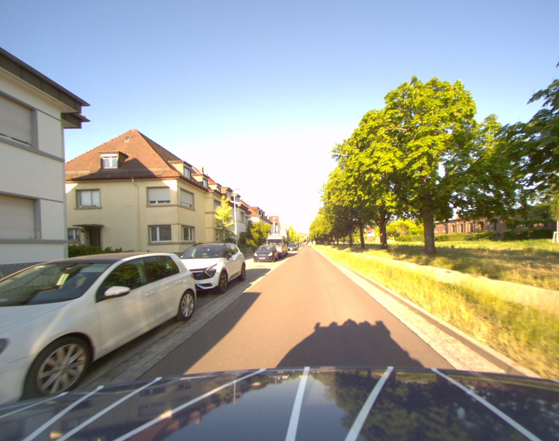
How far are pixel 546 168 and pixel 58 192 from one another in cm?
1662

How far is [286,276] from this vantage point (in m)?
12.1

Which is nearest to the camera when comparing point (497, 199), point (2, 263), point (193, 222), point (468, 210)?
point (2, 263)

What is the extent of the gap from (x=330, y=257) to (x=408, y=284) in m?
17.6

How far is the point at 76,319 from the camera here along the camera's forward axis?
121 inches

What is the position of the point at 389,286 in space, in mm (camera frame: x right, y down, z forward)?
(3309, 1991, 6927)

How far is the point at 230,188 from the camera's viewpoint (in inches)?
1425

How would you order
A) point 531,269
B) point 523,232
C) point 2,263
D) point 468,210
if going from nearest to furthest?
point 531,269, point 2,263, point 468,210, point 523,232

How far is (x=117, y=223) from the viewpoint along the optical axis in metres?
21.0

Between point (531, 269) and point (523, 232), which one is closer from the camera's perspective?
point (531, 269)

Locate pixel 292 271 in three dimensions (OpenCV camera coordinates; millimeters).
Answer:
(775, 2947, 13847)

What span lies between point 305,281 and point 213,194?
61.6ft

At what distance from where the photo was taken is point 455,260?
10.2 metres

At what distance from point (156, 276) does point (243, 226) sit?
108ft

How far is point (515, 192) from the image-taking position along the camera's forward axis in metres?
11.8

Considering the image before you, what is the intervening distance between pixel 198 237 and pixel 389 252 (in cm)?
1713

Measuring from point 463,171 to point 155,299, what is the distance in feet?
47.7

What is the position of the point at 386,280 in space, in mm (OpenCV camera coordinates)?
(3677, 2050, 7884)

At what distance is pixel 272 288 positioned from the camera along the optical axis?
903 centimetres

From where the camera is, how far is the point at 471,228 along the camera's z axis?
210 ft

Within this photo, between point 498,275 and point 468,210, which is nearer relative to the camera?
point 498,275

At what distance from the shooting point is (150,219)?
20.8 meters

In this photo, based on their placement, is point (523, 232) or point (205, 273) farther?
point (523, 232)
